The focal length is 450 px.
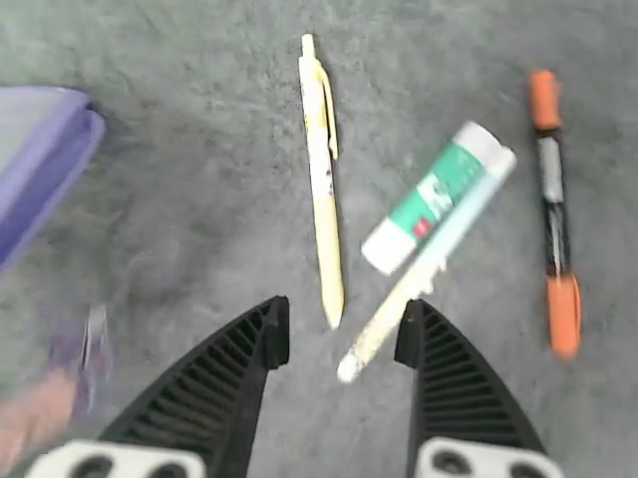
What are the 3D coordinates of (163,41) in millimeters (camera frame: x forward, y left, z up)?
(226, 82, 99)

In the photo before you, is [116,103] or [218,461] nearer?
[218,461]

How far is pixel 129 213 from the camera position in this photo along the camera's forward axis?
0.237 meters

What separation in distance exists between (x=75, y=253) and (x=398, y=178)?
175 millimetres

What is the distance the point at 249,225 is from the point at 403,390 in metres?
0.124

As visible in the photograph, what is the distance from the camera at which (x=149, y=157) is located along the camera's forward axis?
0.764 feet

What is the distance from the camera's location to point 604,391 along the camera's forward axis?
24.8 cm

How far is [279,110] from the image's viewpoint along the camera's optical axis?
9.00 inches

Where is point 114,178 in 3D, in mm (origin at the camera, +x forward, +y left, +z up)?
(234, 111, 32)

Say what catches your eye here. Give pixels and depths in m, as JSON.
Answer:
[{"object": "strap", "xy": [76, 353], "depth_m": 0.248}]

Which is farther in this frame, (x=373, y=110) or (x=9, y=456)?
(x=9, y=456)

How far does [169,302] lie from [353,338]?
0.331 feet

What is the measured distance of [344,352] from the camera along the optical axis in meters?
0.246

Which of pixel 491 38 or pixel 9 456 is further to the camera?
pixel 9 456

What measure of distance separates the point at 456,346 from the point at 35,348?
24.0 centimetres

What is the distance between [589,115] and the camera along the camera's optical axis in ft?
0.745

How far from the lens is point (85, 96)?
221 millimetres

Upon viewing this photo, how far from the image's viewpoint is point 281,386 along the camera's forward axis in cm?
25.0
